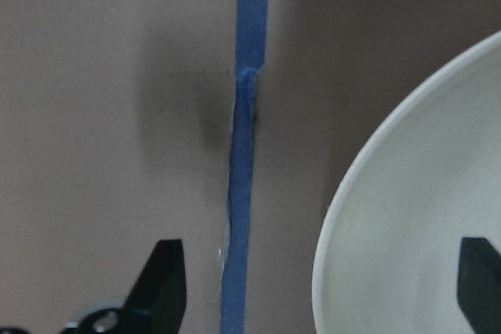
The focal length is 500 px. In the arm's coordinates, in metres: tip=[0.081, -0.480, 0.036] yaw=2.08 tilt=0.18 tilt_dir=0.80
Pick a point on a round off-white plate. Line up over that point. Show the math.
Round off-white plate: at (462, 162)
Spot straight below the gripper: (312, 202)
Gap right in the picture ≈ 0.058 m
Gap up in the picture ≈ 0.015 m
Picture right, in the arm's axes = (cos(yaw), sin(yaw)) = (cos(2.08), sin(2.08)) = (-0.487, 0.873)
Picture up, in the arm's axes = (-sin(yaw), cos(yaw)) = (-0.873, -0.487)
Move = gap right · picture right + gap up · picture up = 0.058 · (-0.487, 0.873) + 0.015 · (-0.873, -0.487) = (-0.041, 0.043) m
Target = tip + move = (0.081, -0.480) + (-0.041, 0.043) = (0.040, -0.437) m
Distance to move = √((-0.041)² + 0.043²) = 0.059 m
Lined up before the move (within 0.02 m)? 0.059 ≥ 0.02, so no
